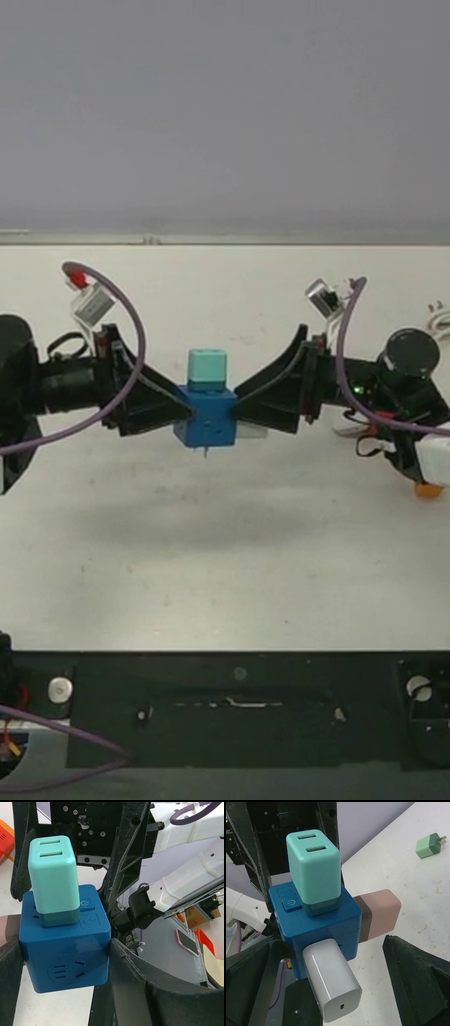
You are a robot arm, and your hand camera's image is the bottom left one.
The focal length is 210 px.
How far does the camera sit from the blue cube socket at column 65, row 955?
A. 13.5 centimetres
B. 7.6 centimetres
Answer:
A
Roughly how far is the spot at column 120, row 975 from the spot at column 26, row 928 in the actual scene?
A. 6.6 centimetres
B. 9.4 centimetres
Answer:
A
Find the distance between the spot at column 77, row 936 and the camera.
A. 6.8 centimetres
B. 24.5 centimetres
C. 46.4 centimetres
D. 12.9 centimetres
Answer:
D
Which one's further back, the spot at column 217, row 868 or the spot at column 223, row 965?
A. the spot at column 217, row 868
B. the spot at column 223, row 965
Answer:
B
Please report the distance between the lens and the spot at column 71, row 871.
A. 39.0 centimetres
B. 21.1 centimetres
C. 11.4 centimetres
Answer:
C
